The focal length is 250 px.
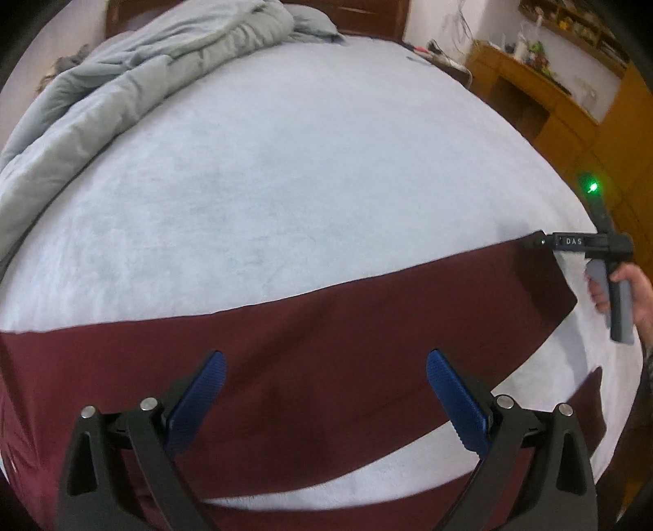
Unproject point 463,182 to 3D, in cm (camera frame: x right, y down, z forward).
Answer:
(21.9, -14.9, 32.9)

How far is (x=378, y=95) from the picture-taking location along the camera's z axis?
458mm

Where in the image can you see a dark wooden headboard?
(359, 16)

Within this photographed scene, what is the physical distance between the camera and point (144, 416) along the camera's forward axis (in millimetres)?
57

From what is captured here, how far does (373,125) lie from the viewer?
38.3 cm

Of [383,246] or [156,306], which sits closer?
[156,306]

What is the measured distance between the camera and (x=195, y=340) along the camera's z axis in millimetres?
190

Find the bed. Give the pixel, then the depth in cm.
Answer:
(285, 184), 29.7 cm

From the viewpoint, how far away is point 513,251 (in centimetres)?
26.4

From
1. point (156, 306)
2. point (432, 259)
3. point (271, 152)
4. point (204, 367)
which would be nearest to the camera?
point (204, 367)

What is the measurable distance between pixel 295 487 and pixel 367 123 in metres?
0.505

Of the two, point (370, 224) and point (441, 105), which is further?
point (441, 105)

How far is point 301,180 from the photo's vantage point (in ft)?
0.991

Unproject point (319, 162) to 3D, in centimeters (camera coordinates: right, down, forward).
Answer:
(-0.5, -15.8, 32.1)

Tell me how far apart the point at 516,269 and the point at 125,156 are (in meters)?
0.641

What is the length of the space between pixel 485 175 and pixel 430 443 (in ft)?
1.354

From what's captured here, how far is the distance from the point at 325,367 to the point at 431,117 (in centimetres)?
54.2

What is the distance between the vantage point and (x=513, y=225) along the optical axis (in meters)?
0.293

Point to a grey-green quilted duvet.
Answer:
[135, 77]

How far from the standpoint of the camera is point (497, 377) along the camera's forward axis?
19.1cm
